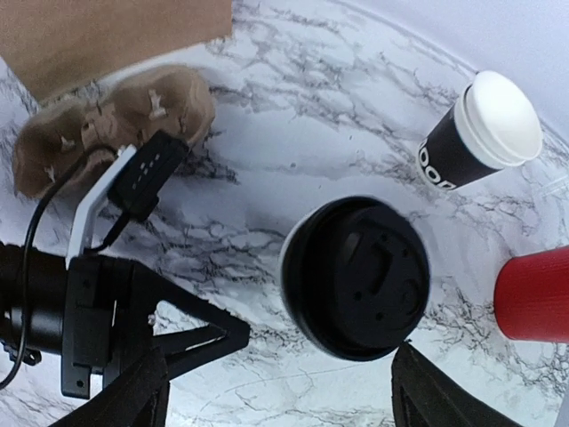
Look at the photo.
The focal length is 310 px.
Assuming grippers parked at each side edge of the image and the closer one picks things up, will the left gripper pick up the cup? No
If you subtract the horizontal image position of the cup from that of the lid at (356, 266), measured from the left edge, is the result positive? No
